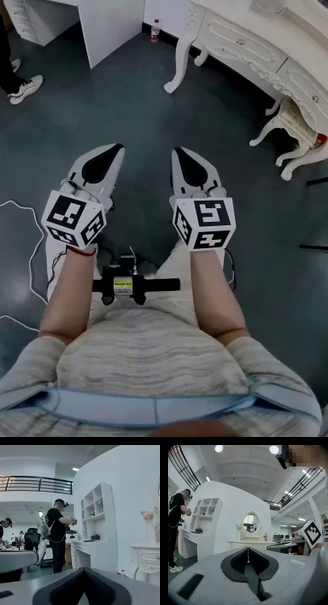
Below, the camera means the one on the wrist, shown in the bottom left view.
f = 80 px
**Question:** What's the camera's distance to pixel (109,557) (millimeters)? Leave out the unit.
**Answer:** 1310

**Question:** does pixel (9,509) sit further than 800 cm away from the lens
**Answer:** nope

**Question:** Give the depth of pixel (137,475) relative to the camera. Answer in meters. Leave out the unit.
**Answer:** 0.990

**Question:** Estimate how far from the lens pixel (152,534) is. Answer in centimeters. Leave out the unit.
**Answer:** 58.3

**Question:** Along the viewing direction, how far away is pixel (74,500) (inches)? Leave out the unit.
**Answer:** 137.5

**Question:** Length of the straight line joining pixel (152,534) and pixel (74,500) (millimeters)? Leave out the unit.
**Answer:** 3267

